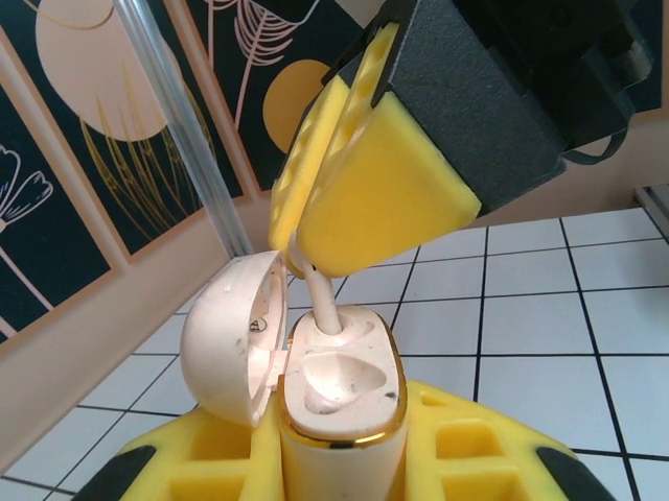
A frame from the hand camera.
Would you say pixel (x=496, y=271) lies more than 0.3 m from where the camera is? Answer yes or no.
yes

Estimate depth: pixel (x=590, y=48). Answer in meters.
0.105

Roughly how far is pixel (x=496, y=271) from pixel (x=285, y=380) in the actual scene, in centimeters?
50.0

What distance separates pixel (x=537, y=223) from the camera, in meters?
0.601

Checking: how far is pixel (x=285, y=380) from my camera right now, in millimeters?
72

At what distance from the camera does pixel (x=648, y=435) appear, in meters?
0.287

